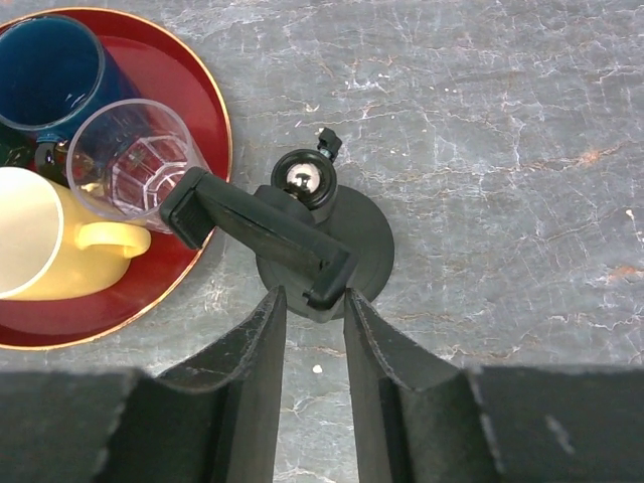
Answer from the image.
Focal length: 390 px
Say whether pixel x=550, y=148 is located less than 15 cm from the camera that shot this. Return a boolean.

false

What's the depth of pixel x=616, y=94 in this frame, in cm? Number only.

34.4

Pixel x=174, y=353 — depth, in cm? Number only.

32.0

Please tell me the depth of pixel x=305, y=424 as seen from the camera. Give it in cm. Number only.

30.5

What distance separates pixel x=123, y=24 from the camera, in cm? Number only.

35.6

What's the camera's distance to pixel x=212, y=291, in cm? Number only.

32.8

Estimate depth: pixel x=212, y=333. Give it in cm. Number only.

32.1

